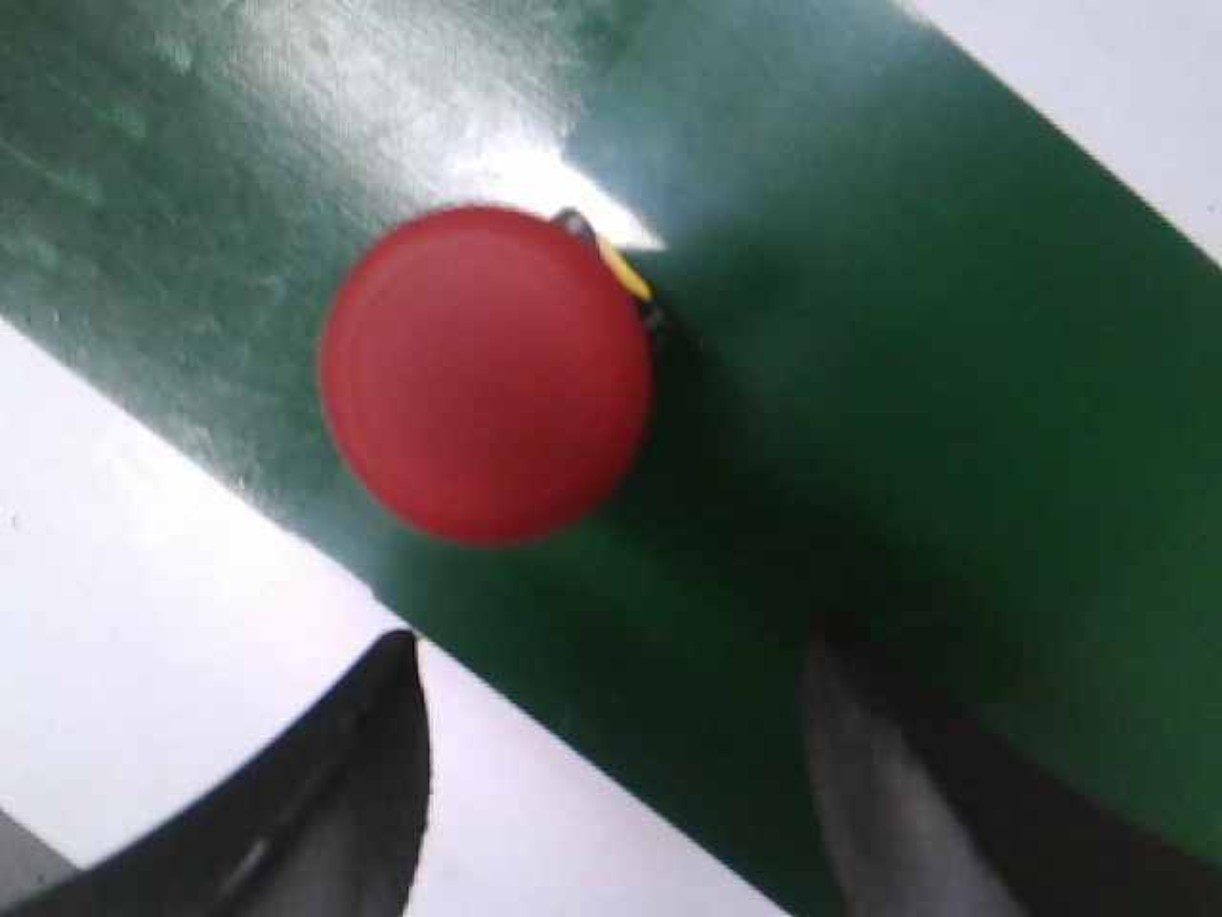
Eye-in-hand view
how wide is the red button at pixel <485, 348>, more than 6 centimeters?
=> no
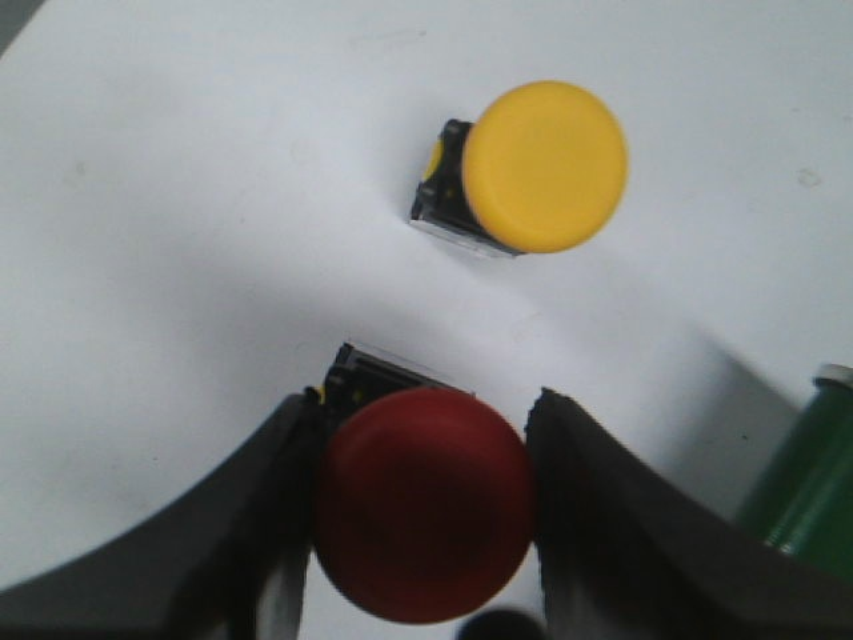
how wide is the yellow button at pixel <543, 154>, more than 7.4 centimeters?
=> no
